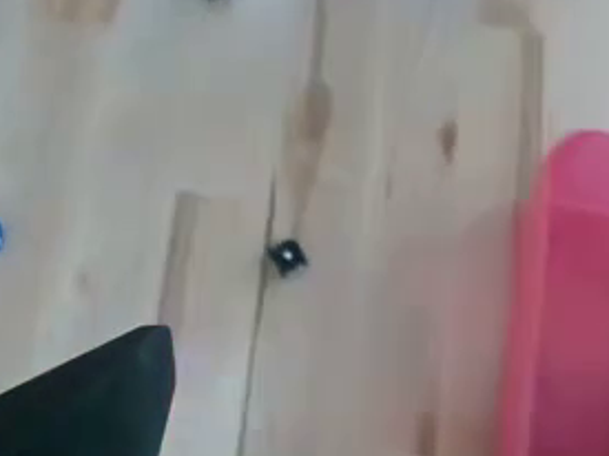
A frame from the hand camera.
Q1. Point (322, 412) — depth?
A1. approximately 32.3cm

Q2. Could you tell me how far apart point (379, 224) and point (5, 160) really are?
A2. approximately 17.7cm

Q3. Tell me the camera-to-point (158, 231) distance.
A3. approximately 34.4cm

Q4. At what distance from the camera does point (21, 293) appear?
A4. approximately 33.6cm

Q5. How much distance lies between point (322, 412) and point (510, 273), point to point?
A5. approximately 11.1cm

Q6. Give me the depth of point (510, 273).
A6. approximately 34.0cm

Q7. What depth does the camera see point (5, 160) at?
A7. approximately 35.3cm

